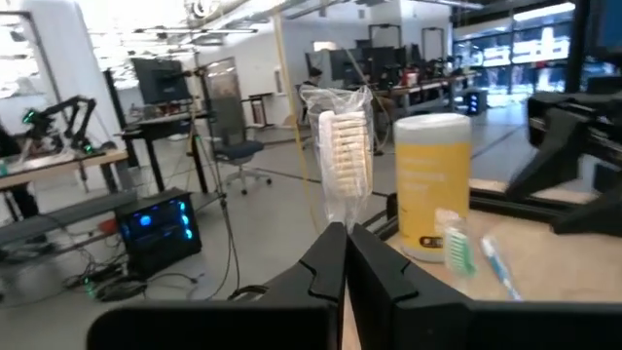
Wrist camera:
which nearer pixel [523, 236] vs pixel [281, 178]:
Pixel [523, 236].
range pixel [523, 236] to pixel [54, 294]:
2.69 m.
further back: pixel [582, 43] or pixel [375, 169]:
Pixel [375, 169].
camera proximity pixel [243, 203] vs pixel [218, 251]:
Pixel [218, 251].
